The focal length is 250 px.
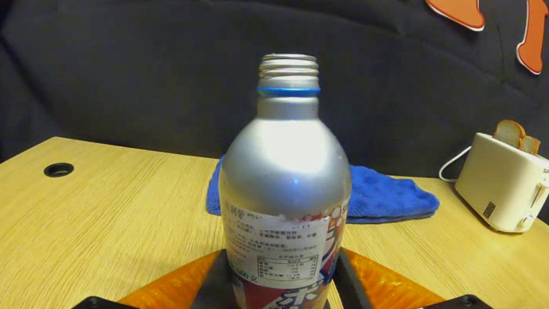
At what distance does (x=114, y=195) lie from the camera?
30.4 cm

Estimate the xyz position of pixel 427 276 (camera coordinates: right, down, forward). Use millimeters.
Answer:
(179, 165, 219)

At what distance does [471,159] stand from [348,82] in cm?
32.3

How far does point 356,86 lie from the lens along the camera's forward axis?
41.8 cm

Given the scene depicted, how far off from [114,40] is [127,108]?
6.22 inches

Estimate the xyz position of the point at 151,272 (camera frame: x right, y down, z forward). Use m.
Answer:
(-0.120, 0.130, 0.196)

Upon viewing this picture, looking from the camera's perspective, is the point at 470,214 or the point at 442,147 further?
the point at 442,147

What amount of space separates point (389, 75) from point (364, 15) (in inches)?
5.33

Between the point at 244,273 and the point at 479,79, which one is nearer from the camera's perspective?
the point at 244,273

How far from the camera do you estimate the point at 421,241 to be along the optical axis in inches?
11.26

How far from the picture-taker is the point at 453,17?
1.065 feet

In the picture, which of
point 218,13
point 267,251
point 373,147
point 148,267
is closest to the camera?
point 267,251

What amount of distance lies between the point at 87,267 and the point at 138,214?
11.5cm

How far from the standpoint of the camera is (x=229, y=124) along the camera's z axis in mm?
451

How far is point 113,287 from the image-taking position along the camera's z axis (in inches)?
6.35

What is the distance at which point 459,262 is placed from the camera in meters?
0.239

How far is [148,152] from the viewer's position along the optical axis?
0.467 m
